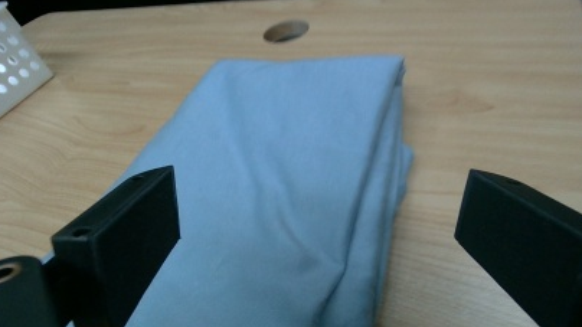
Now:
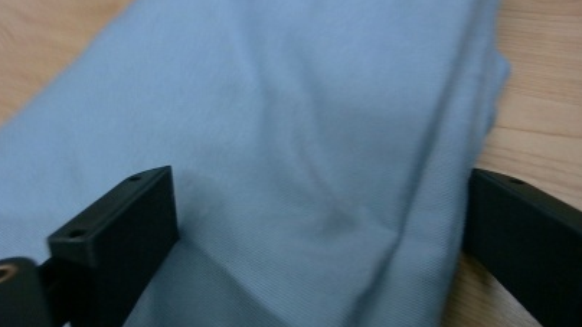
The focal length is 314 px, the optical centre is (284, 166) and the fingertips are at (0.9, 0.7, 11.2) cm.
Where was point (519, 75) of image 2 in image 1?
[423, 156]
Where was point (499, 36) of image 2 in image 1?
[407, 132]
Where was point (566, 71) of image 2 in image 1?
[451, 151]
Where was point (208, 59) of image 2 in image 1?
[216, 165]
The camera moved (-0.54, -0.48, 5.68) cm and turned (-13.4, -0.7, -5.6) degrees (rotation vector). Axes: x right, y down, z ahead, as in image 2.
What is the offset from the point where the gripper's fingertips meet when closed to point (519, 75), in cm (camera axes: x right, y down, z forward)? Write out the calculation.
Match in image 1: (423, 156)
Lens distortion: small
Without the rotation = (423, 156) rotated by (13.4, 0.7, 5.6) degrees = (436, 95)
Disparity in x = 436 - 519 = -83 px
Pixels from centre = 436 - 284 = 152 px
Depth = (focal length * move right - pixels from centre * move ahead) / disparity = (314 * (-0.54) - 152 * 5.68) / (-83) = (-169.56 - 863.36) / (-83) = -1032.92 / (-83) = 12.4 cm
Right of the camera = (x - centre x) * depth / focal length = (519 - 284) * 12.4 / 314 = 9.3 cm
Down from the camera = (y - centre y) * depth / focal length = (75 - 166) * 12.4 / 314 = -3.6 cm
From the fingertips = (right, down, depth) - fingertips = (9.3, -3.6, 12.4) - (0.9, 0.7, 11.2) = (8.4, -4.3, 1.2) cm
Between the fingers? no
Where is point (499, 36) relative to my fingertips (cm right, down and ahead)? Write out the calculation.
Match in image 1: (407, 132)
Lens distortion: small
Without the rotation = (407, 132) rotated by (13.4, 0.7, 5.6) degrees = (424, 68)
Disparity in x = 424 - 499 = -75 px
Pixels from centre = 424 - 284 = 140 px
Depth = (focal length * move right - pixels from centre * move ahead) / disparity = (314 * (-0.54) - 140 * 5.68) / (-75) = (-169.56 - 795.2) / (-75) = -964.76 / (-75) = 12.9 cm
Right of the camera = (x - centre x) * depth / focal length = (499 - 284) * 12.9 / 314 = 8.8 cm
Down from the camera = (y - centre y) * depth / focal length = (36 - 166) * 12.9 / 314 = -5.3 cm
From the fingertips = (right, down, depth) - fingertips = (8.8, -5.3, 12.9) - (0.9, 0.7, 11.2) = (7.9, -6.0, 1.7) cm
Between the fingers? no
